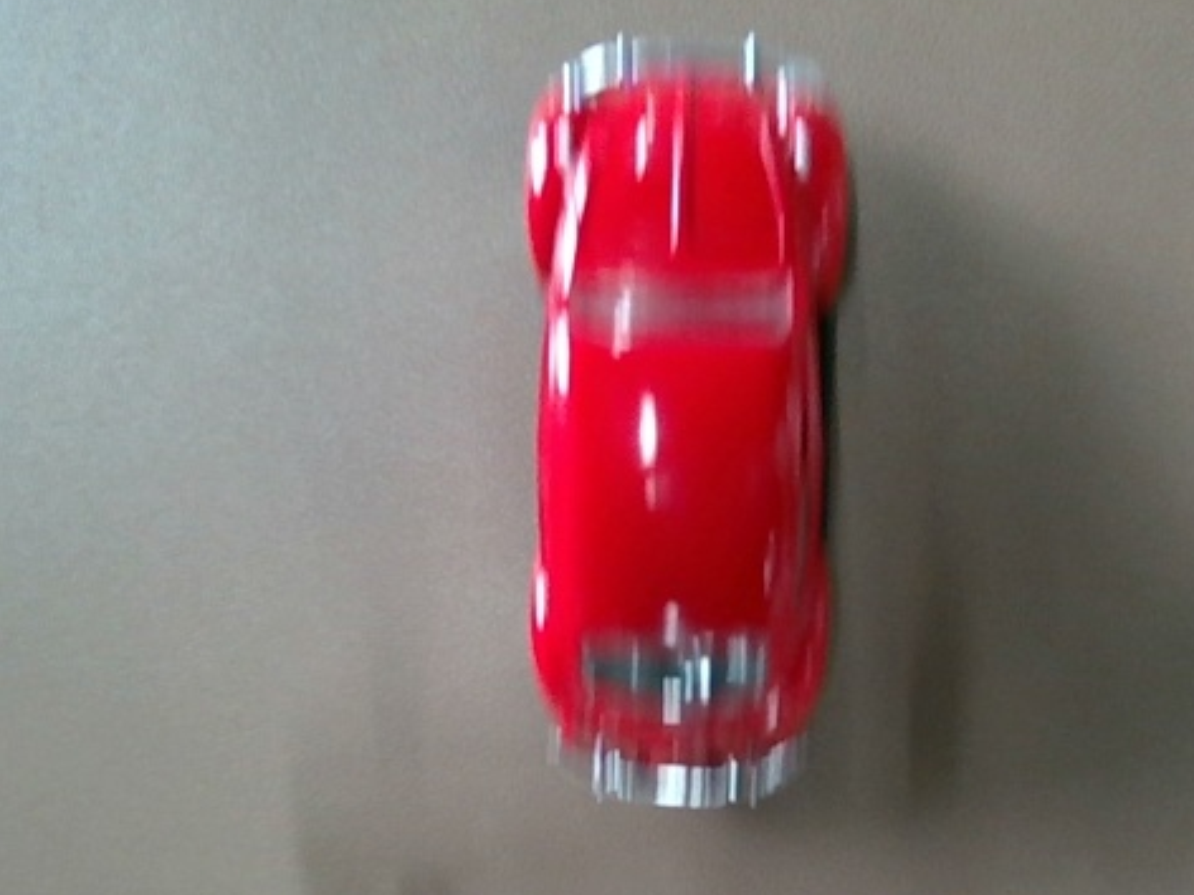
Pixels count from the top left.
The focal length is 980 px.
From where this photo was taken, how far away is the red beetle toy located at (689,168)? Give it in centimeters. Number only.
11.9
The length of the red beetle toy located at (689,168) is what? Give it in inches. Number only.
4.6
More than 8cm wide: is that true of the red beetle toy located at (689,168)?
No.
